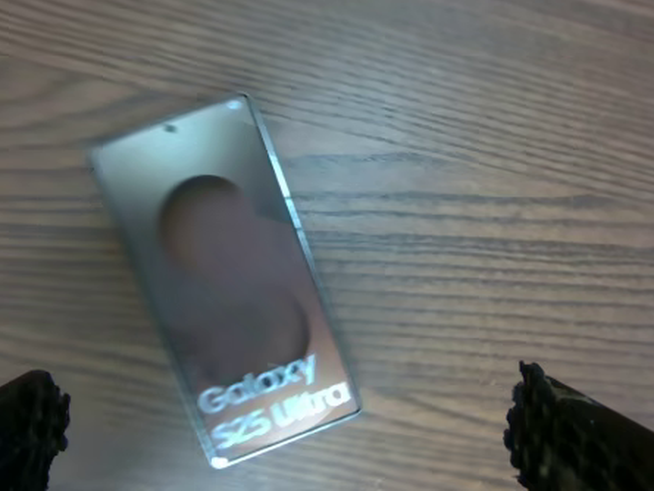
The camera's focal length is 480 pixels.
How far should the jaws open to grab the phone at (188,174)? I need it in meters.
Width-wise, the phone at (188,174) comes in at 0.078 meters.
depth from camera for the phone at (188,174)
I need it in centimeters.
Measured from the camera, the phone at (188,174) is 21.6 centimeters away.
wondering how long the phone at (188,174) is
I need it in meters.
The true length of the phone at (188,174), not its pixel size, is 0.162 meters.
